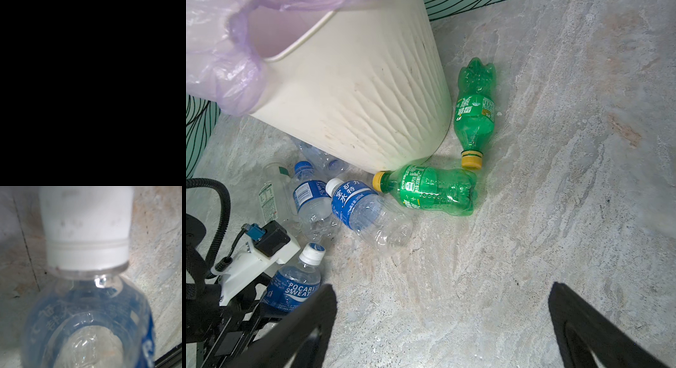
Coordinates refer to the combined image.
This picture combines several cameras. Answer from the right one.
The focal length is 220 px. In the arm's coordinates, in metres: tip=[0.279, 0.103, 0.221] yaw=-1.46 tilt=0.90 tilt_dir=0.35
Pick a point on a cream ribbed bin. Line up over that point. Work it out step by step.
Cream ribbed bin: at (358, 93)
Where the gripper would land: (487, 278)
Error right in the image ~ -0.088 m
Error up in the image ~ 0.155 m
Image right, in the arm's axes = (cos(yaw), sin(yaw)) = (cos(-1.46), sin(-1.46)) = (0.111, -0.994)
Image up, in the arm's axes = (-sin(yaw), cos(yaw)) = (0.994, 0.111)
Move = error right * image right + error up * image up = -0.088 * (0.111, -0.994) + 0.155 * (0.994, 0.111) = (0.144, 0.105) m
New position = tip + move = (0.279, 0.103) + (0.144, 0.105) = (0.423, 0.208) m
Distance to move = sqrt(0.144**2 + 0.105**2) = 0.178 m
Lined up to begin with (within 0.02 m)? 0.178 >= 0.02, so no
